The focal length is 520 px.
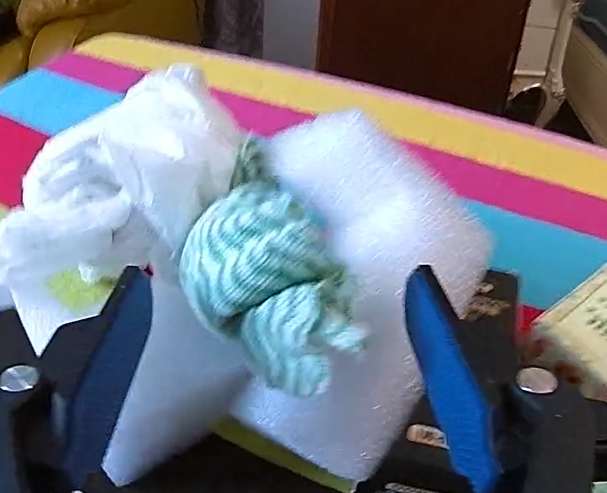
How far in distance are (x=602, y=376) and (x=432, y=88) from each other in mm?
573

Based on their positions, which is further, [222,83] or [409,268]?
[222,83]

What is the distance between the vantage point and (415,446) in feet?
0.424

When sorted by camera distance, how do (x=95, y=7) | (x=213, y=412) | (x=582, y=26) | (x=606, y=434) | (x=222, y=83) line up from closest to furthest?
(x=606, y=434)
(x=213, y=412)
(x=222, y=83)
(x=95, y=7)
(x=582, y=26)

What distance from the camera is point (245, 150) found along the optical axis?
0.519 feet

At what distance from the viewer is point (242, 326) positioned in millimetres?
112

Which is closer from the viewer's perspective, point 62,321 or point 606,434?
point 606,434

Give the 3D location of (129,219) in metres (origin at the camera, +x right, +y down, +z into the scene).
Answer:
(-0.050, -0.007, 0.145)

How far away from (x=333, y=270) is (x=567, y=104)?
1681 millimetres

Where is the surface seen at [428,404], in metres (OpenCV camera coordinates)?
(0.034, 0.045, 0.137)

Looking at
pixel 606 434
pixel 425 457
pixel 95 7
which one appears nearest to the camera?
pixel 606 434

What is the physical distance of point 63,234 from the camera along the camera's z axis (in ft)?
0.445

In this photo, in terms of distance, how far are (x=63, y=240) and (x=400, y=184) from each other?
0.095 meters

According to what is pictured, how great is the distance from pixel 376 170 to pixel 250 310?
55mm

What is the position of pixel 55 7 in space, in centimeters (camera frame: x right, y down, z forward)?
(-44.9, -41.4, 78.4)

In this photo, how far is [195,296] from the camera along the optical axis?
11.9 cm

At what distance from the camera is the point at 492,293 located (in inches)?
6.65

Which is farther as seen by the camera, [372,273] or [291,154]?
[291,154]

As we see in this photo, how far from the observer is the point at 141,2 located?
3.152 feet

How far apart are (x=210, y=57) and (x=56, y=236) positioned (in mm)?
289

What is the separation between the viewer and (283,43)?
141.9 centimetres

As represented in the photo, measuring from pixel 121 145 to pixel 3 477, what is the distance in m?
0.110

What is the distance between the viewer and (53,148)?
14.9cm
